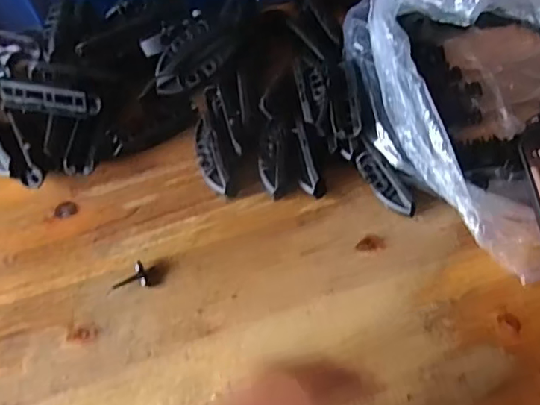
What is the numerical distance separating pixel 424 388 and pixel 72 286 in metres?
0.23

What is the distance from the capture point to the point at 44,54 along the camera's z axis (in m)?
0.45

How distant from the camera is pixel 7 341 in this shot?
358 mm

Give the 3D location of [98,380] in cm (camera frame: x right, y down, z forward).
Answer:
(-10.1, 10.6, 33.8)

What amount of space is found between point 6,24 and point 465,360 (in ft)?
1.51

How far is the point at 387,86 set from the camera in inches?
14.95

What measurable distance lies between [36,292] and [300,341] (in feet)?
0.58

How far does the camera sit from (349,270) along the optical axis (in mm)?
359

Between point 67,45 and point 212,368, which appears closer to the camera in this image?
point 212,368

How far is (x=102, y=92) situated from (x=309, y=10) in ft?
0.63

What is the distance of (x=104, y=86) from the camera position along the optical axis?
17.14 inches

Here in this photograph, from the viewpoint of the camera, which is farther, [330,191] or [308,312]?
[330,191]

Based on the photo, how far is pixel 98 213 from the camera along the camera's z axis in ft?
1.32

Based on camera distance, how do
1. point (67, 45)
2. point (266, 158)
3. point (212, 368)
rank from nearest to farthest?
point (212, 368)
point (266, 158)
point (67, 45)

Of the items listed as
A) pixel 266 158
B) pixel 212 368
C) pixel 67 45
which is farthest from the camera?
pixel 67 45

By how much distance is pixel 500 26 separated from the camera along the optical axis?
0.47 metres

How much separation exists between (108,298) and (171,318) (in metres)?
0.04

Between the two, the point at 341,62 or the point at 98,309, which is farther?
the point at 341,62

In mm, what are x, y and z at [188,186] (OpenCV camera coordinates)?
(-60, -12, 409)

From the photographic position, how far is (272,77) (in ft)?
1.39

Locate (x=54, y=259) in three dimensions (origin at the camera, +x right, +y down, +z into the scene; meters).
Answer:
(-0.145, 0.038, 0.386)

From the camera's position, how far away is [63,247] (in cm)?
39.0

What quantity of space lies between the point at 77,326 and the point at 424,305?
0.724ft
